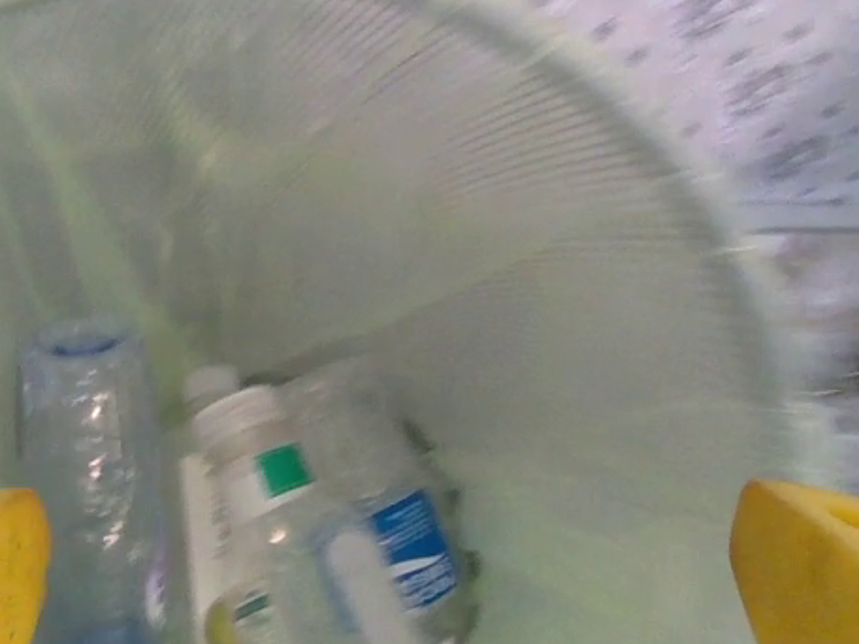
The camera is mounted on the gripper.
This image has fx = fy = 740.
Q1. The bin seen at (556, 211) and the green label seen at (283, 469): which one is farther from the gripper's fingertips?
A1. green label

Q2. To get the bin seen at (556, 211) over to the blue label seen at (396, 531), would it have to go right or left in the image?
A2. left

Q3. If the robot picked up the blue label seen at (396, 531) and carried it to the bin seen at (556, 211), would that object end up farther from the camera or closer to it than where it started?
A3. closer

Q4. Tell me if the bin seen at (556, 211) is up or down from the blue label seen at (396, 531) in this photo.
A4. up

